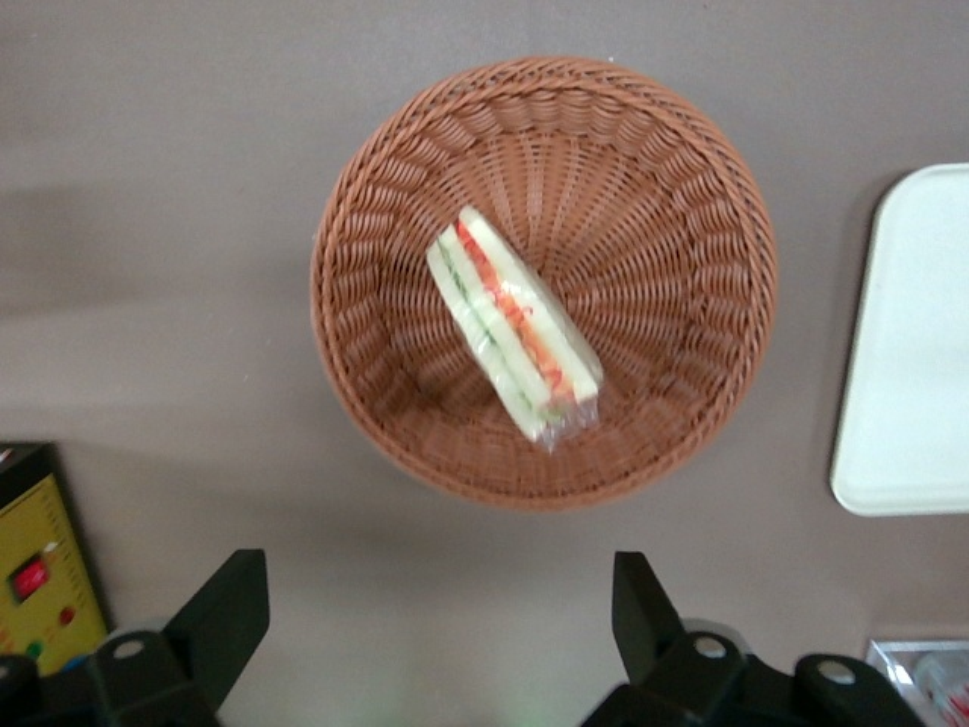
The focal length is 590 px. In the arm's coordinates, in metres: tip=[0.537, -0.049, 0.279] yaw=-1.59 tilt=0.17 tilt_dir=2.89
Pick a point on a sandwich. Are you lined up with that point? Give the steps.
Sandwich: at (515, 343)
Going straight down, the gripper lands at: (477, 356)
Offset right in the picture ≈ 0.022 m
Offset up in the picture ≈ 0.010 m
Picture right, in the arm's axes = (cos(yaw), sin(yaw)) = (cos(-1.59), sin(-1.59)) = (-0.019, -1.000)
Picture up, in the arm's axes = (-sin(yaw), cos(yaw)) = (1.000, -0.019)
Move = offset right × picture right + offset up × picture up = 0.022 × (-0.019, -1.000) + 0.010 × (1.000, -0.019) = (0.010, -0.022) m
New position = tip + move = (0.537, -0.049) + (0.010, -0.022) = (0.547, -0.071) m
Distance to move = √(0.010² + (-0.022)²) = 0.024 m
Lined up (within 0.02 m)? 0.024 ≥ 0.02, so no
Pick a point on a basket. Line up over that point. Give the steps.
Basket: at (666, 229)
Going straight down, the gripper lands at: (477, 356)
Offset right in the picture ≈ 0.124 m
Offset up in the picture ≈ 0.064 m
Picture right, in the arm's axes = (cos(yaw), sin(yaw)) = (cos(-1.59), sin(-1.59)) = (-0.019, -1.000)
Picture up, in the arm's axes = (-sin(yaw), cos(yaw)) = (1.000, -0.019)
Move = offset right × picture right + offset up × picture up = 0.124 × (-0.019, -1.000) + 0.064 × (1.000, -0.019) = (0.062, -0.125) m
New position = tip + move = (0.537, -0.049) + (0.062, -0.125) = (0.599, -0.174) m
Distance to move = √(0.062² + (-0.125)²) = 0.140 m
Lined up to begin with (within 0.02 m)? 0.140 ≥ 0.02, so no
